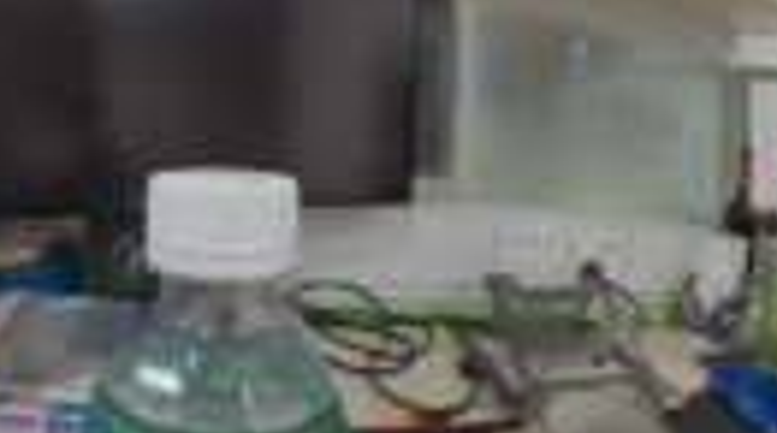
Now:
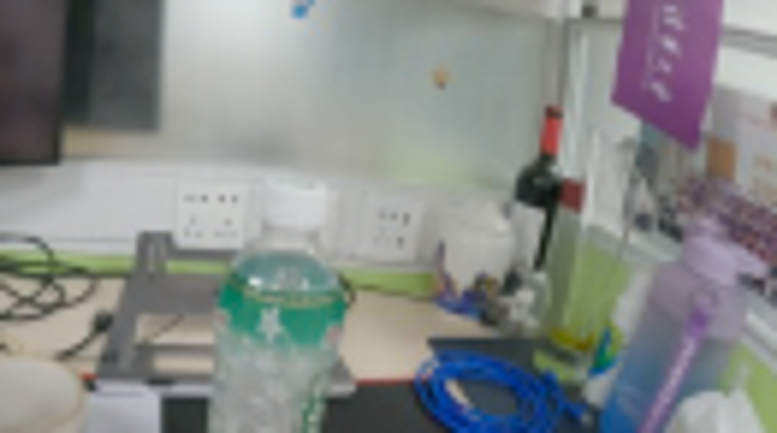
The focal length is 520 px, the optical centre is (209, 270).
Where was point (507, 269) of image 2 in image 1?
[735, 291]
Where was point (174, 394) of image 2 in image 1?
hidden
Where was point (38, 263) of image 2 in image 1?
[362, 312]
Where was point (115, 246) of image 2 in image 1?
[438, 292]
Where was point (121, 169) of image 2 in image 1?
[446, 212]
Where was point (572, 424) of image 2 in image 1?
out of view
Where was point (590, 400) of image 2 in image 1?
out of view
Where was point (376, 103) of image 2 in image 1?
[631, 149]
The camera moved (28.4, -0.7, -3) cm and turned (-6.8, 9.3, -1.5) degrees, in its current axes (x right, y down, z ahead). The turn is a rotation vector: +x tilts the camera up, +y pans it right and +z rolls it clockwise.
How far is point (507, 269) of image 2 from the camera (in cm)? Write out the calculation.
In image 1: (735, 291)
Lens distortion: too large to triangulate
Depth ~ 56.3 cm
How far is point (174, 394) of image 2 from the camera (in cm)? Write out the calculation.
In image 1: hidden, so can't triangulate
Depth ~ 43.4 cm
